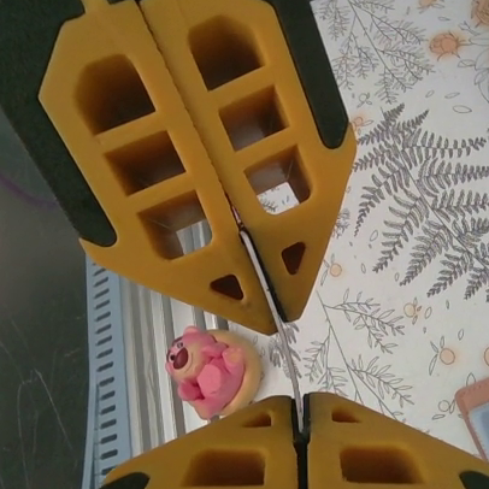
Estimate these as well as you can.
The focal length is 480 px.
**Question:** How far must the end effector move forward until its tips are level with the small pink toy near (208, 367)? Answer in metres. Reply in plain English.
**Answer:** It's 0.164 meters.

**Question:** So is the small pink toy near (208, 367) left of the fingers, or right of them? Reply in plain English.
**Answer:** Hmm, left.

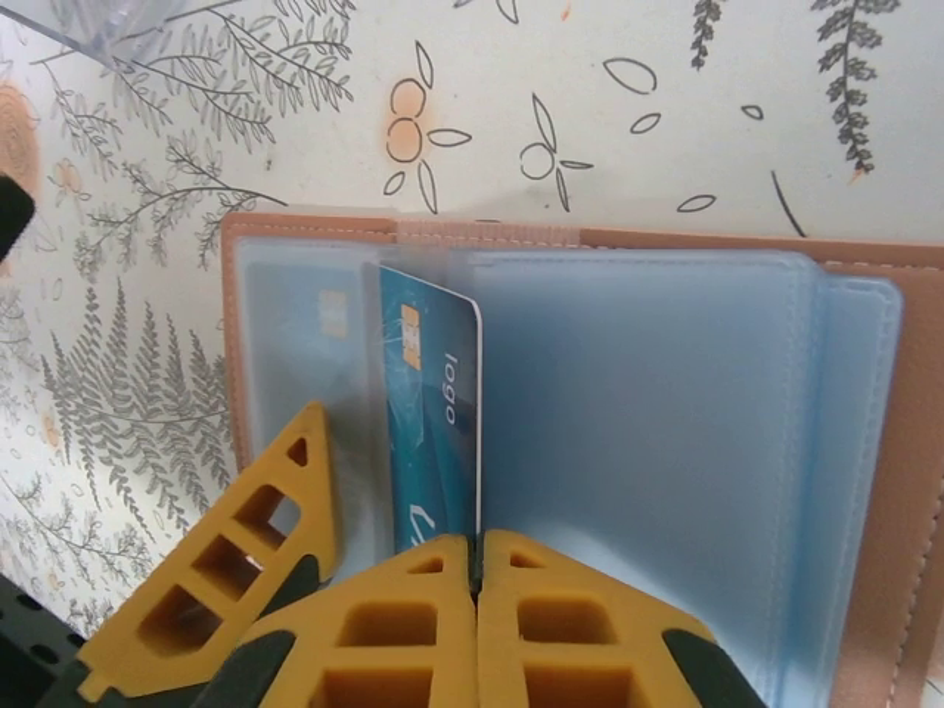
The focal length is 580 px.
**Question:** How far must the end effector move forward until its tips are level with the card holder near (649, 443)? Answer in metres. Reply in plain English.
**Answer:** It's 0.011 meters.

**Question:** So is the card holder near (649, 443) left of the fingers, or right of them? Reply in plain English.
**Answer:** Hmm, right.

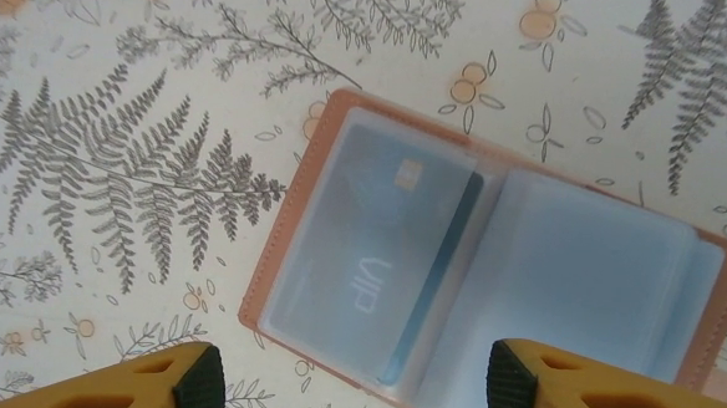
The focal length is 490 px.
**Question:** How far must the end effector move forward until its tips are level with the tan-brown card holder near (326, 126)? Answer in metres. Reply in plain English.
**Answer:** It's 0.118 meters.

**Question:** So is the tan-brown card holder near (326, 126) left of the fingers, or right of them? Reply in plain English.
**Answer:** Hmm, left.

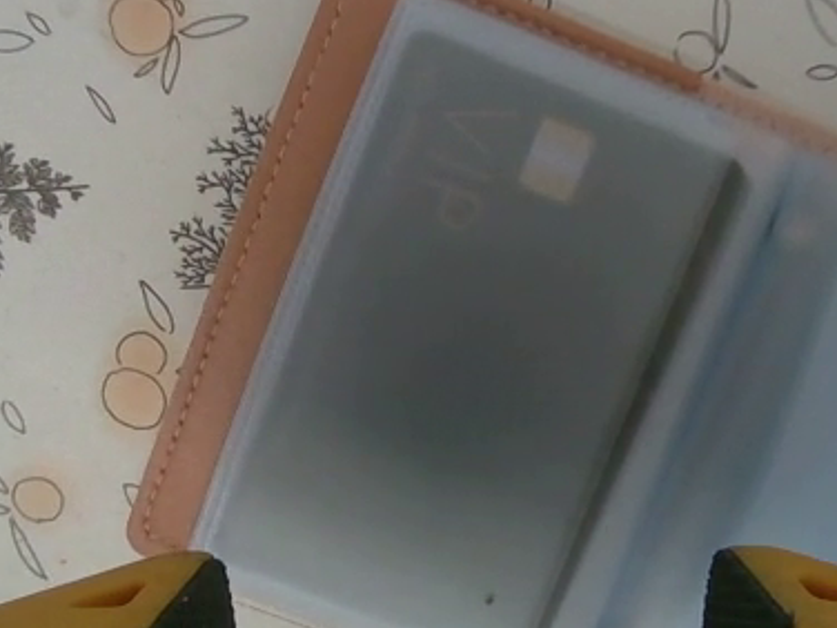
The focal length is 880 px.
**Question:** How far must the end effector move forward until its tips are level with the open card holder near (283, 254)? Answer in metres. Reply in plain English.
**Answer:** It's 0.055 meters.

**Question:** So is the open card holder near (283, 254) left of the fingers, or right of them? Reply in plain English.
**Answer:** Hmm, left.

